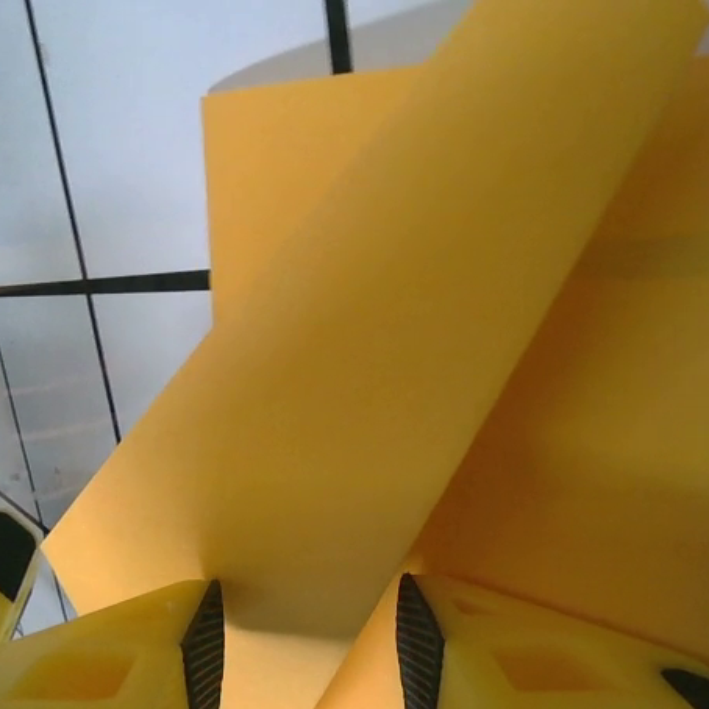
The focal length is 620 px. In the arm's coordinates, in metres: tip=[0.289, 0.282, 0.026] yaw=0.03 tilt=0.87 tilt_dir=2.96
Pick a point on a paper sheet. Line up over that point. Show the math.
Paper sheet: pixel (286, 469)
Where the gripper would land: (311, 609)
Error right in the image: about 0.001 m
Error up in the image: about 0.025 m
Image right, in the arm's axes = (cos(yaw), sin(yaw)) = (cos(0.03), sin(0.03)) = (1.000, 0.030)
Image up, in the arm's axes = (-sin(yaw), cos(yaw)) = (-0.030, 1.000)
Move = error right * image right + error up * image up = 0.001 * (1.000, 0.030) + 0.025 * (-0.030, 1.000) = (0.000, 0.025) m
Target = tip + move = (0.289, 0.282) + (0.000, 0.025) = (0.289, 0.307) m
Distance to move = sqrt(0.000^2 + 0.025^2) = 0.025 m
Lined up before the move (within 0.02 m)? 0.025 >= 0.02, so no
